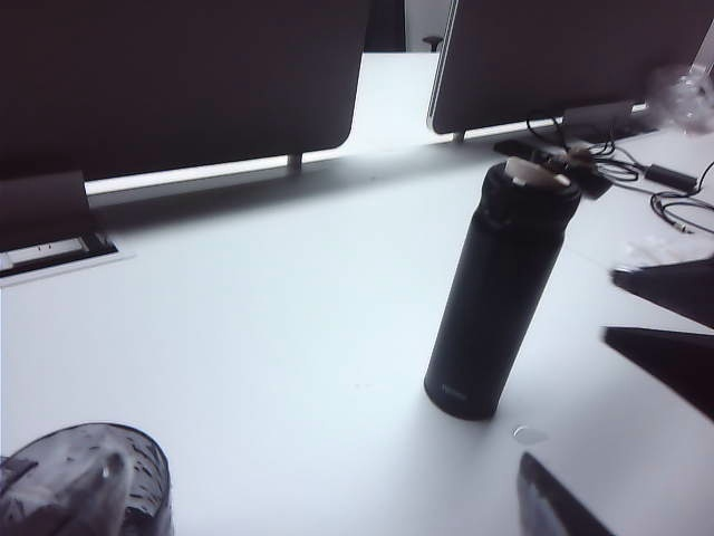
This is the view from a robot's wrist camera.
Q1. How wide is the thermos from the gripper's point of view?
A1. ~6.1 cm.

